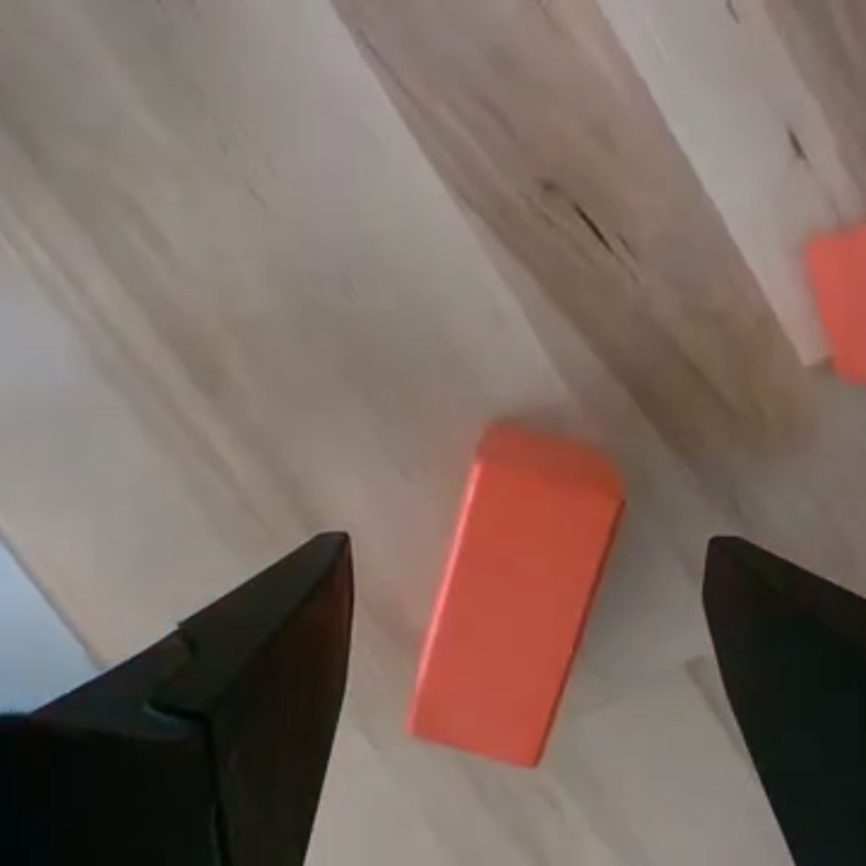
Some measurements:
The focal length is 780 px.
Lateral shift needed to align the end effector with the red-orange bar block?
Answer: Left 3 millimeters
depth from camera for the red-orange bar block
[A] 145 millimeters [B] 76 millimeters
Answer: [A] 145 millimeters
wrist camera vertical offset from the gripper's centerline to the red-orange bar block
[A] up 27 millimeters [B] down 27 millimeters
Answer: [B] down 27 millimeters
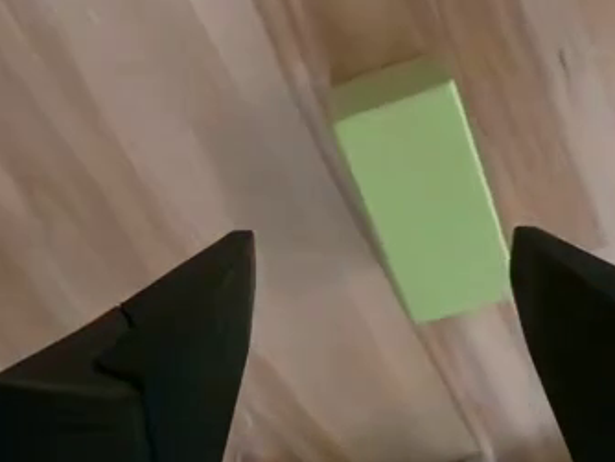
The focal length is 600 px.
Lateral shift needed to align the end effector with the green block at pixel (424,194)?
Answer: Right 11 millimeters
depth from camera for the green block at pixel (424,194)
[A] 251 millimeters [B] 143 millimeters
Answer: [B] 143 millimeters
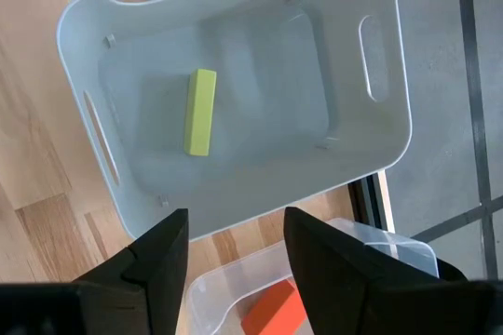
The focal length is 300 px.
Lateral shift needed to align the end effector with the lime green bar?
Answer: Left 18 millimeters
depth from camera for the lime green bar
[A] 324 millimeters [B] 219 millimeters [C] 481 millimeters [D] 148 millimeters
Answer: [B] 219 millimeters
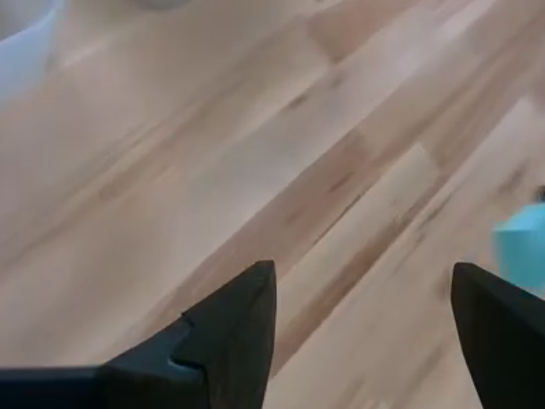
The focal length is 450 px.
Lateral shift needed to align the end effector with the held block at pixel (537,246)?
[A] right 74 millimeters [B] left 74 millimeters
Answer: [A] right 74 millimeters
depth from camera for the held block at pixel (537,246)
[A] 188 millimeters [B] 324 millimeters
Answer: [A] 188 millimeters
